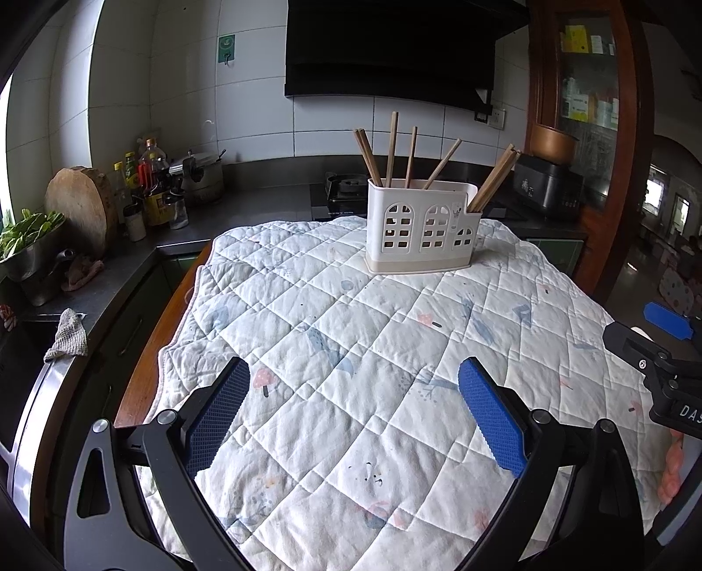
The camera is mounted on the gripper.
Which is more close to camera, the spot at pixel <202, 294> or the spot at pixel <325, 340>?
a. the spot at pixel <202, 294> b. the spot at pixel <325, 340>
b.
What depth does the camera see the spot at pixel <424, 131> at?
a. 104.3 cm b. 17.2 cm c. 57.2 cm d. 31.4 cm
a.
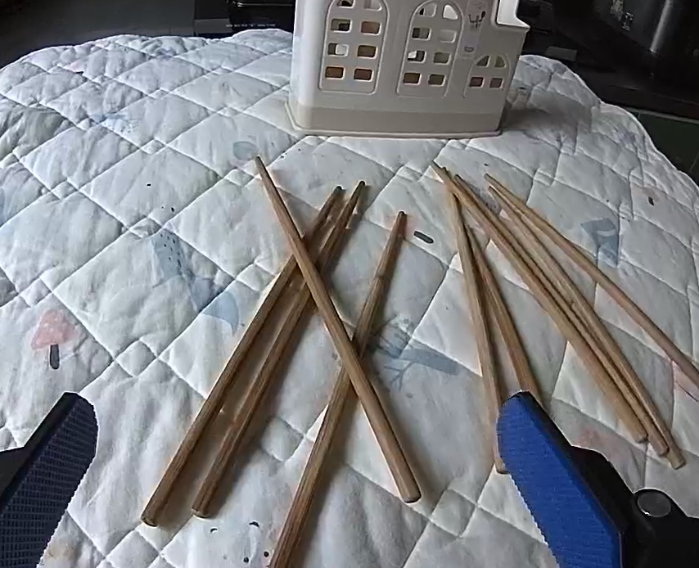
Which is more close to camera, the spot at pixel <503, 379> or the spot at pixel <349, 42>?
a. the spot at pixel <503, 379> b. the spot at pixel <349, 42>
a.
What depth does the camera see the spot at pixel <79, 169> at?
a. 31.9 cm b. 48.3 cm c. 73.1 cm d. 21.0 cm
a.
